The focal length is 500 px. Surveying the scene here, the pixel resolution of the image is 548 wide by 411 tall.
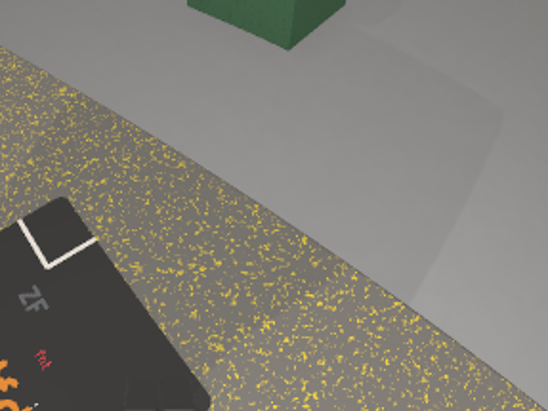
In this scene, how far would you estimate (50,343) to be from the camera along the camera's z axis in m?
0.126

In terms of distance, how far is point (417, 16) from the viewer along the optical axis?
1.788 meters

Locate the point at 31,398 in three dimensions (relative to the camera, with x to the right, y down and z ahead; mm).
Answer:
(-64, 53, 116)

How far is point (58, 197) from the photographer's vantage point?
0.155m

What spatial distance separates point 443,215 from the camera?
123.8 centimetres

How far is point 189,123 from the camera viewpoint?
131.4 centimetres

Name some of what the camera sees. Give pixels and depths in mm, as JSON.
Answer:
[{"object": "card", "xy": [52, 341], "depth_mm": 126}]

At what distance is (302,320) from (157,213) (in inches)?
2.26

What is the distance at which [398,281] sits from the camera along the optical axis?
1108 millimetres

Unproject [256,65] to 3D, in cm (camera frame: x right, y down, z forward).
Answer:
(-4.2, -42.5, 148.7)

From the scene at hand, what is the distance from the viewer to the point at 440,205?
125.4 cm

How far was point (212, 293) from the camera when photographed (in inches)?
5.63
